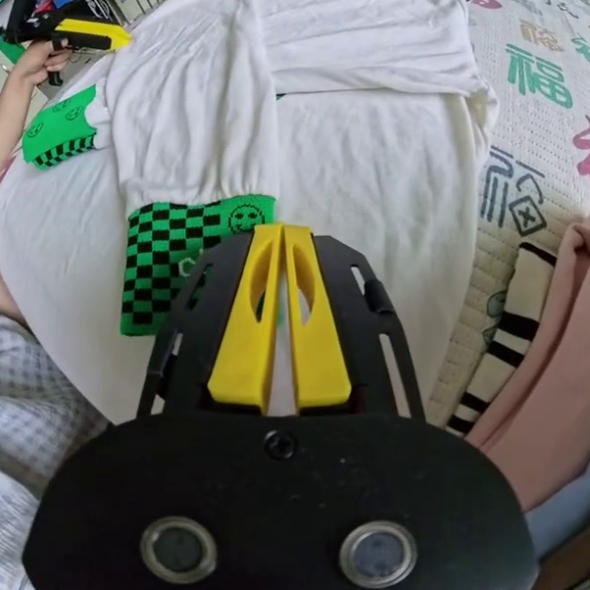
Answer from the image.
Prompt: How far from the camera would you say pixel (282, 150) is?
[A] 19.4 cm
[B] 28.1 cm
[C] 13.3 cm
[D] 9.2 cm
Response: [A] 19.4 cm

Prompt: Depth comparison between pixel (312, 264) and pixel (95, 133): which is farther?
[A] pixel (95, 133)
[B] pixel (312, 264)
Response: [A] pixel (95, 133)

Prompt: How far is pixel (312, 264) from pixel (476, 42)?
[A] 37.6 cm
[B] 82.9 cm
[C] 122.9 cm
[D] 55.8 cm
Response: [A] 37.6 cm

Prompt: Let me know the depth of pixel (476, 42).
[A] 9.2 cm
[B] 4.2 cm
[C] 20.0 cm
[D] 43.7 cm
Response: [C] 20.0 cm

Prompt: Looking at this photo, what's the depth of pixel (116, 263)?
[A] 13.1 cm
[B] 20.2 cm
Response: [B] 20.2 cm

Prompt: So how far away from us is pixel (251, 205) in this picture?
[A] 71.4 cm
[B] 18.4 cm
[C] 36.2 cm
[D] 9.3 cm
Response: [B] 18.4 cm

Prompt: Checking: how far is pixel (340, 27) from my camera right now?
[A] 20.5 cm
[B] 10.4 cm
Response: [A] 20.5 cm

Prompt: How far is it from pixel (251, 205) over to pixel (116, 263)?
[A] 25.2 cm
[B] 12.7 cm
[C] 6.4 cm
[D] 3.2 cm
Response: [B] 12.7 cm

